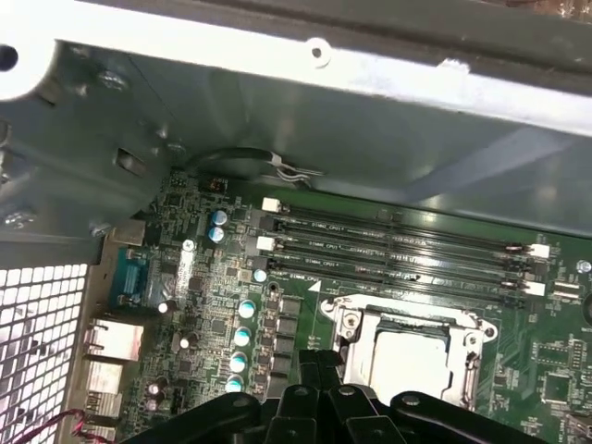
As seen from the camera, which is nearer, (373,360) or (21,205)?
(21,205)

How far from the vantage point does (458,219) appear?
211 mm

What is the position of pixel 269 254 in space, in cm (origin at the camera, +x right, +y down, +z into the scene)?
(-1.3, 1.6, 20.1)

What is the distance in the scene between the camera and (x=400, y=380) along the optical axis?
19.8 centimetres

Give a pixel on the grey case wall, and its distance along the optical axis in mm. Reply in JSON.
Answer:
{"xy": [370, 139], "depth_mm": 128}

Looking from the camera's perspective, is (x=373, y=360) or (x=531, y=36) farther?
(x=373, y=360)

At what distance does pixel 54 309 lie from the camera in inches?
5.66

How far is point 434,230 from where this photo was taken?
210 millimetres

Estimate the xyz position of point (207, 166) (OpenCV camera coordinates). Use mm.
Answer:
(-44, -31, 188)

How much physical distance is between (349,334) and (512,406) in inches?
4.12

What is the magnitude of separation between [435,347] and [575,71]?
0.17 meters

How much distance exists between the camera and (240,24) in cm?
5.9

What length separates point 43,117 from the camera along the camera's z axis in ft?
0.26

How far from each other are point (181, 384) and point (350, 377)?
0.300ft

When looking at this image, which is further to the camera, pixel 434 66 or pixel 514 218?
pixel 514 218

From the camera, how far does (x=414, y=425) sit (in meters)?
0.10

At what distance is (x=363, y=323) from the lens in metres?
0.20
